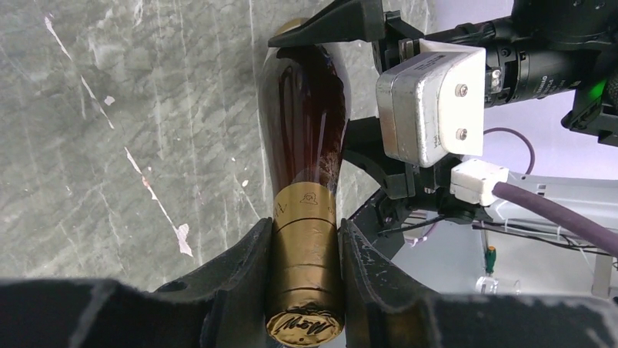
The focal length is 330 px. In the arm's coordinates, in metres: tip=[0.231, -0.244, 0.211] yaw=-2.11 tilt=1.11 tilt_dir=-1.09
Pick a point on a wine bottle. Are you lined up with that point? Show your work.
Wine bottle: at (307, 115)
Spot straight below the gripper: (150, 202)
Error right in the image ≈ 0.021 m
Error up in the image ≈ 0.056 m
Image right, in the arm's axes = (cos(yaw), sin(yaw)) = (cos(-2.11), sin(-2.11)) = (-0.513, -0.858)
Image up, in the arm's axes = (-sin(yaw), cos(yaw)) = (0.858, -0.513)
Move = error right × image right + error up × image up = 0.021 × (-0.513, -0.858) + 0.056 × (0.858, -0.513) = (0.037, -0.047) m
Goal = tip + move = (0.231, -0.244) + (0.037, -0.047) = (0.268, -0.291) m
Distance to move = √(0.037² + (-0.047)²) = 0.060 m
Lined up (within 0.02 m)? 0.060 ≥ 0.02, so no
